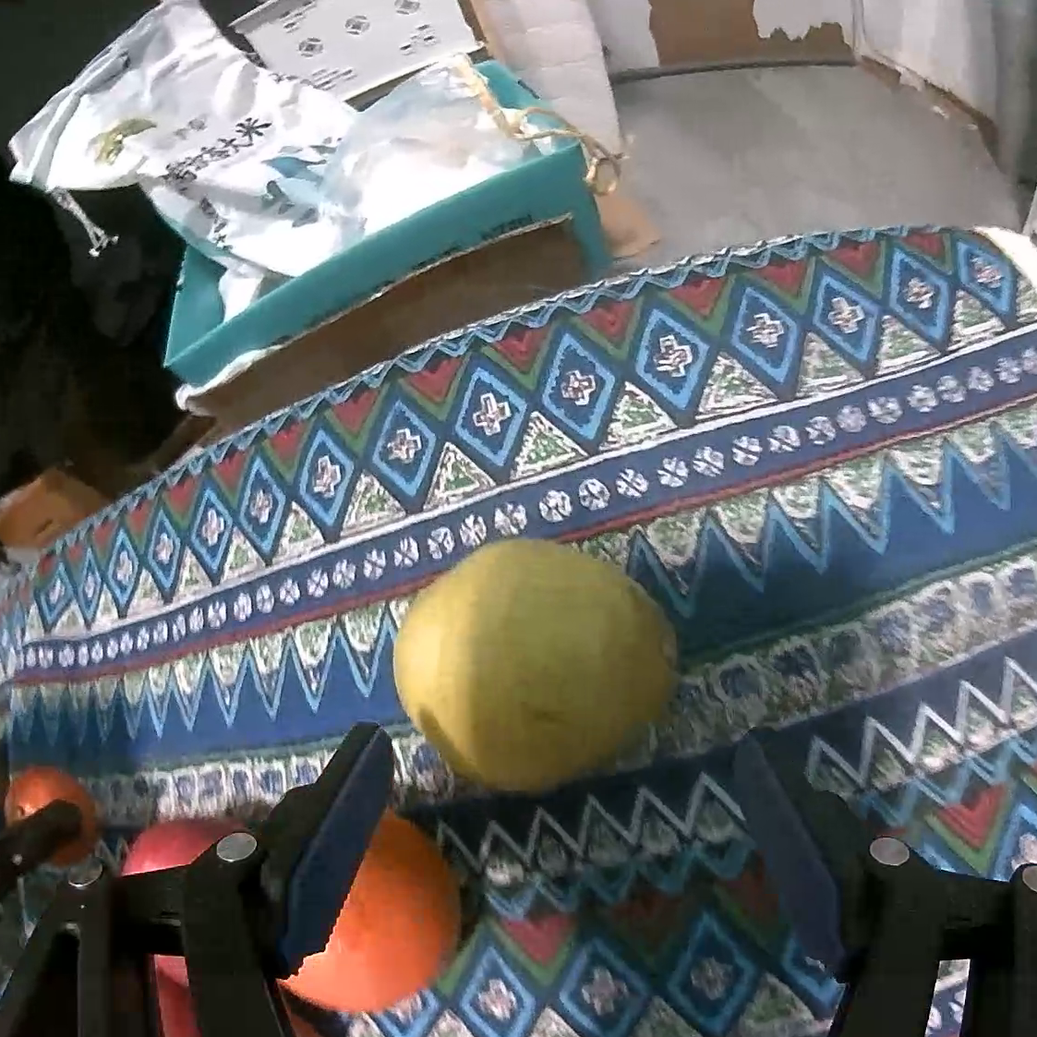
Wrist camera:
If the items were listed from top to bottom as they appear in the image, would the orange seen at column 393, row 936 come before the large yellow-green mango-shaped fruit seen at column 532, row 661? no
If a horizontal line sweeps down the photo from its top edge, which would it touch first, the large yellow-green mango-shaped fruit seen at column 532, row 661 or the orange seen at column 393, row 936? the large yellow-green mango-shaped fruit
